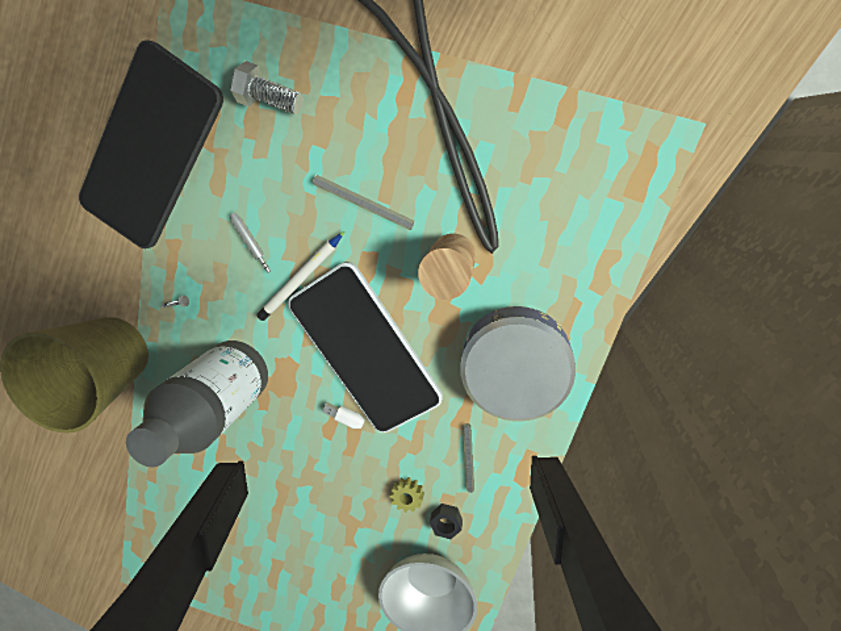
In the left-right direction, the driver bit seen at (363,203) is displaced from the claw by 31 millimeters left.
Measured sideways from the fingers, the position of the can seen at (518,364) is 84 millimeters right.
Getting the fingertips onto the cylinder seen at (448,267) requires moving 30 millimeters right, 16 millimeters up and 200 millimeters forward.
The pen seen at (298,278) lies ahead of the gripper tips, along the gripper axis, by 270 millimeters.
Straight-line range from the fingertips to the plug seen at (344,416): 298 millimeters.
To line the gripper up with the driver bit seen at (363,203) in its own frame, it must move 51 millimeters up.
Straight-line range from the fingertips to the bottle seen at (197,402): 259 millimeters.
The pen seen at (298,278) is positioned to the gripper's left.
